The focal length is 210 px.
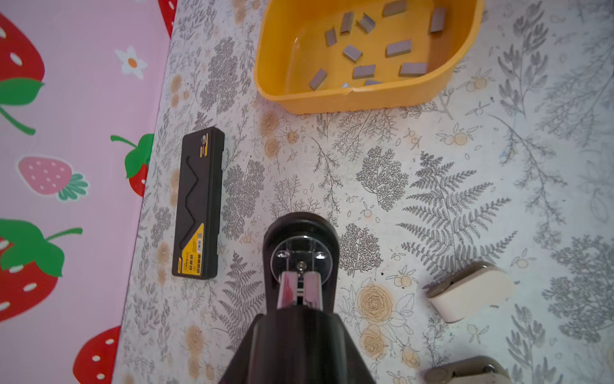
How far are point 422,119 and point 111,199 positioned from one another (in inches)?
24.23

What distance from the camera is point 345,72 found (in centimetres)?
29.9

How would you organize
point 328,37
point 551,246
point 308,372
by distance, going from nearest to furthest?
1. point 308,372
2. point 551,246
3. point 328,37

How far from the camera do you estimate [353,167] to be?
0.28 metres

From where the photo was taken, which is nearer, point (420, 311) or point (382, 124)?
point (420, 311)

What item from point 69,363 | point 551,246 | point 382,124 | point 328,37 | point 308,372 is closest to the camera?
point 308,372

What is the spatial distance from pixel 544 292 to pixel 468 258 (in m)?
0.06

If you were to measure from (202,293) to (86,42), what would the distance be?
523 mm

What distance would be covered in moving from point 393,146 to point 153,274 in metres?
0.50

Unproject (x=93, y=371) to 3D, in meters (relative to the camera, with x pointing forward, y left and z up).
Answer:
(0.469, 0.450, -0.349)

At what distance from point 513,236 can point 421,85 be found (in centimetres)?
15.9

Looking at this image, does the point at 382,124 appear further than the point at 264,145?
No

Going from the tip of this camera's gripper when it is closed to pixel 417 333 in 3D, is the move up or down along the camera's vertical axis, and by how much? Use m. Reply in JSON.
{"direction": "down", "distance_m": 0.080}

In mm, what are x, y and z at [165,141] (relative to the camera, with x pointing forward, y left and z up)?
(488, 301, 127)

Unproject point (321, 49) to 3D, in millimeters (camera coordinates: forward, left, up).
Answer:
(321, -34, 212)

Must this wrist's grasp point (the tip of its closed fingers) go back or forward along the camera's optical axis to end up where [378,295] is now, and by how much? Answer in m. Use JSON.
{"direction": "forward", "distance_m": 0.155}

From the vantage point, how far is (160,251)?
448 mm

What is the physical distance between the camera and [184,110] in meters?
0.47

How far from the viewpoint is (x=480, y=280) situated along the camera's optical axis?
181 millimetres

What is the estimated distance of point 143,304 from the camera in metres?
0.45

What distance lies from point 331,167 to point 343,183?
0.03m

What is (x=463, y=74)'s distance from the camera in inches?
9.35

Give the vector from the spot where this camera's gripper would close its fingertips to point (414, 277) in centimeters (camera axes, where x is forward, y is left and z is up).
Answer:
(14.1, -12.9, -2.7)

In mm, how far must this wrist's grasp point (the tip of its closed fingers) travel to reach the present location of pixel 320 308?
25

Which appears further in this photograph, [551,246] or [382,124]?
[382,124]

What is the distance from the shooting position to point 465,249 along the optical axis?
218 millimetres

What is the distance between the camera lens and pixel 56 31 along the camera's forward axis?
1.304 feet
